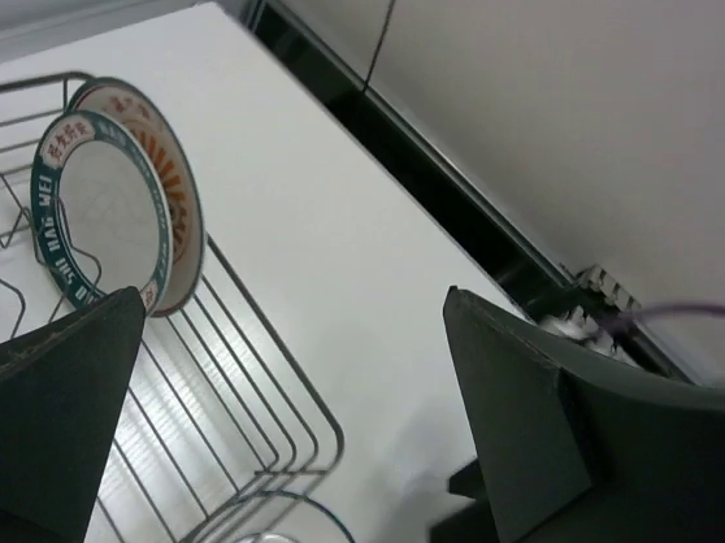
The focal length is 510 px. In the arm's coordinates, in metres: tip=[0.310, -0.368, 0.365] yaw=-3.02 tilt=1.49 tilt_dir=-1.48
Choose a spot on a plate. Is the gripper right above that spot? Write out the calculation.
Plate: at (96, 196)
Spot straight below the gripper: (145, 489)
Gap right in the image ≈ -0.089 m
Gap up in the image ≈ 0.207 m
Image right, in the arm's axes = (cos(yaw), sin(yaw)) = (cos(-3.02), sin(-3.02)) = (-0.993, -0.121)
Image up, in the arm's axes = (-sin(yaw), cos(yaw)) = (0.121, -0.993)
Move = gap right × image right + gap up × image up = -0.089 × (-0.993, -0.121) + 0.207 × (0.121, -0.993) = (0.113, -0.195) m
New position = tip + move = (0.310, -0.368) + (0.113, -0.195) = (0.423, -0.563) m
Length of the move = √(0.113² + (-0.195)²) = 0.225 m
Lined up (within 0.02 m)? 0.225 ≥ 0.02, so no
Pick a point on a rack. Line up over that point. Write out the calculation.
Rack: at (226, 430)
Spot straight below the gripper: (145, 489)
Gap right in the image ≈ 0.064 m
Gap up in the image ≈ 0.053 m
Image right, in the arm's axes = (cos(yaw), sin(yaw)) = (cos(-3.02), sin(-3.02)) = (-0.993, -0.121)
Image up, in the arm's axes = (-sin(yaw), cos(yaw)) = (0.121, -0.993)
Move = gap right × image right + gap up × image up = 0.064 × (-0.993, -0.121) + 0.053 × (0.121, -0.993) = (-0.057, -0.060) m
New position = tip + move = (0.310, -0.368) + (-0.057, -0.060) = (0.253, -0.428) m
Length of the move = √((-0.057)² + (-0.060)²) = 0.083 m
Already lined up (within 0.02 m)? 0.083 ≥ 0.02, so no
